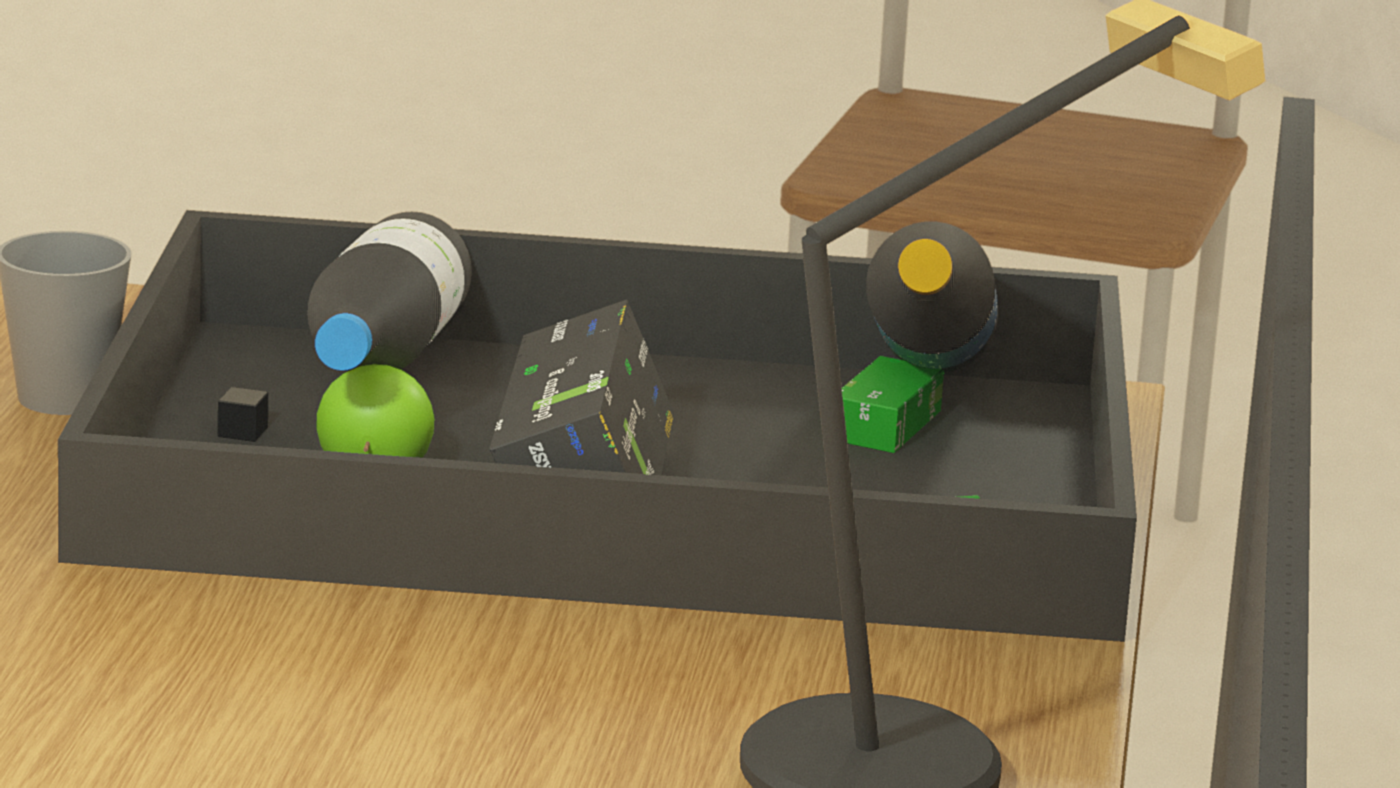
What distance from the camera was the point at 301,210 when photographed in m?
5.661

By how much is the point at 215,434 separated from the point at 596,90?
370.5 centimetres

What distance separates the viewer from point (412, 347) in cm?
250.9

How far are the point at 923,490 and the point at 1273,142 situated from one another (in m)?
3.723

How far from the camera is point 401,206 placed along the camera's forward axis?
5697mm

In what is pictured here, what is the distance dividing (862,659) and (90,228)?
3.540 metres

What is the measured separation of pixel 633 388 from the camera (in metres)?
2.467

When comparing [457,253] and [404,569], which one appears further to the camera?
[457,253]

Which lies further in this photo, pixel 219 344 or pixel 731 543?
pixel 219 344

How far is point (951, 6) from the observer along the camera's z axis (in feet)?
22.138

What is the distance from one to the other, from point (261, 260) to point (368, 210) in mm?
2965

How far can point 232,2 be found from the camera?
21.519 ft

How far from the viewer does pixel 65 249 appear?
102.85 inches

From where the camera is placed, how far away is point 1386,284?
5609 mm

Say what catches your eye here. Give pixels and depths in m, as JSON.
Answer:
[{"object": "cube", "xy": [243, 414], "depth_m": 2.545}, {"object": "box", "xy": [890, 403], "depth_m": 2.584}]

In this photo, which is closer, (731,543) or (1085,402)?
(731,543)

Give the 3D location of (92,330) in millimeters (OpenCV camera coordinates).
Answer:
(-369, -39, 2563)

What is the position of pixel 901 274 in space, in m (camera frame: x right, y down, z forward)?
(0.114, -0.067, 2.384)
